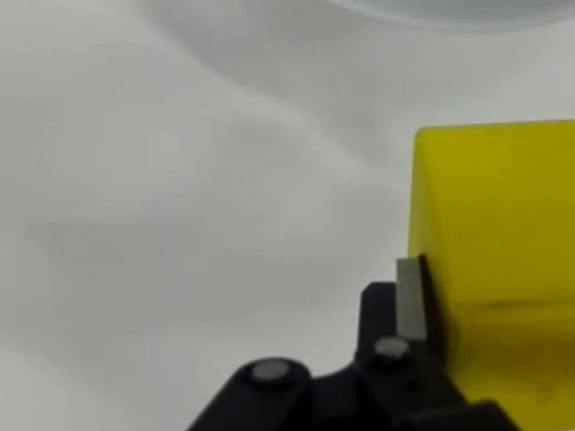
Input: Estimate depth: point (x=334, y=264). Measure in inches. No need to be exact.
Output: ~11 in
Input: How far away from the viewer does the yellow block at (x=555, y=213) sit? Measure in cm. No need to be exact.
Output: ~15 cm
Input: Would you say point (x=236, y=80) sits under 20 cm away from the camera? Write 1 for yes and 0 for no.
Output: 0
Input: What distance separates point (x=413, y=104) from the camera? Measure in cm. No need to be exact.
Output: ~25 cm
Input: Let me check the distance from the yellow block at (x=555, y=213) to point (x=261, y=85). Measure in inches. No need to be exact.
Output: ~5 in
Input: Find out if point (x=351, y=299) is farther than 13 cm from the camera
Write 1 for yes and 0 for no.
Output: 1
